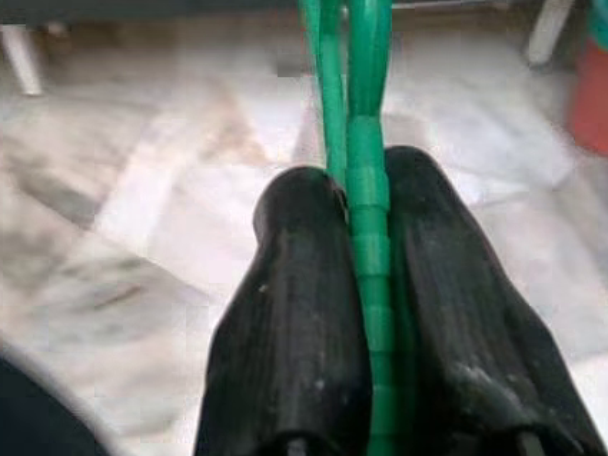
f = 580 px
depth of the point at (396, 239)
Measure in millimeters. It's 72 millimeters away.
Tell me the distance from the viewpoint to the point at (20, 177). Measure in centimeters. Depth: 106.0 centimeters.
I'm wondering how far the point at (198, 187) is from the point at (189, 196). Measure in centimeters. Roughly 2.5 centimeters.
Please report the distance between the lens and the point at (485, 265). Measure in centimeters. The point at (485, 265) sits about 6.7 centimeters away.
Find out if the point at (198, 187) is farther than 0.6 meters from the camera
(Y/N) Y.
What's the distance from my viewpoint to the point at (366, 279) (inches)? That's 2.7 inches.
